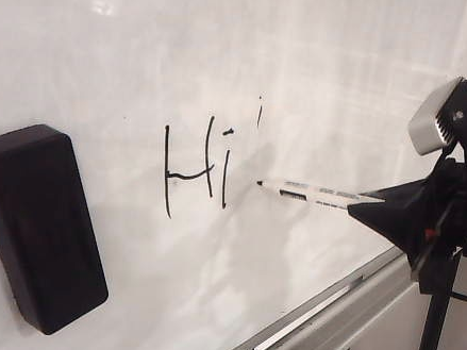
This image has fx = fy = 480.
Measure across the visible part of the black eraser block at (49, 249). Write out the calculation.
Real span ≈ 12.6 cm
Endpoints: (11, 132), (73, 320)
Span in pixels = √((73 − 11)² + (320 − 132)²) = 198 px
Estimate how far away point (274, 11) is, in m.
0.408
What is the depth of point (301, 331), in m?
0.659
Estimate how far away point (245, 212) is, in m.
0.477
